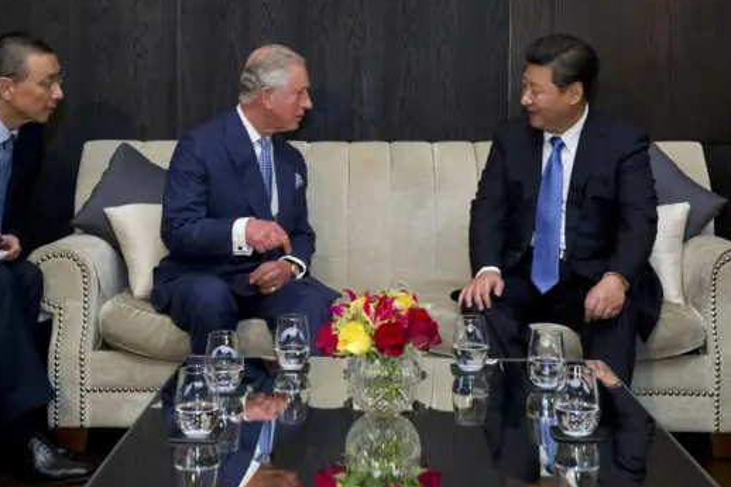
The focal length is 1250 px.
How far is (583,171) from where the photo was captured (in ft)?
12.7

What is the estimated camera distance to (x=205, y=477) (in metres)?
2.26

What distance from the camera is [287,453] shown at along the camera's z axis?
96.1 inches

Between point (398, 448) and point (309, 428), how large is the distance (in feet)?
0.79

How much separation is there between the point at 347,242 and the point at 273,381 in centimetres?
134

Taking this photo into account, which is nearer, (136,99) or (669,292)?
(669,292)

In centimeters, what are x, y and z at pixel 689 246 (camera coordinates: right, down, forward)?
(104, 1, 405)

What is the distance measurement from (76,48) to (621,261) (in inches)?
85.8

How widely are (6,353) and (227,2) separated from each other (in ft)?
5.61

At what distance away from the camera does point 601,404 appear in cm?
277

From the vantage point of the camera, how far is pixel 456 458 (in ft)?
7.97

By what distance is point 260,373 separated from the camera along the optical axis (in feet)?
9.93

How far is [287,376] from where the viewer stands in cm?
299

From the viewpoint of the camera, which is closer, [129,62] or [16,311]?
[16,311]

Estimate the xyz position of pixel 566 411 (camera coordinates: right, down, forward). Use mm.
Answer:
(407, 340, 2542)

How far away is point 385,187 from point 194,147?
0.73 m

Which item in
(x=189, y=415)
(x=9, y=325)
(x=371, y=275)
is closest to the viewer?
(x=189, y=415)

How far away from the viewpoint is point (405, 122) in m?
4.67

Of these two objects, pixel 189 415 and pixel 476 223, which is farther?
pixel 476 223

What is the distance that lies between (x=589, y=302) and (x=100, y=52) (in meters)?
2.10

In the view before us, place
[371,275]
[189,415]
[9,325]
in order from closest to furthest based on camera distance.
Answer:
[189,415], [9,325], [371,275]

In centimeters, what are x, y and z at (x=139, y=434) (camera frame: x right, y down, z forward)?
(-46, 39, 252)

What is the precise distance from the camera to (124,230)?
3951mm
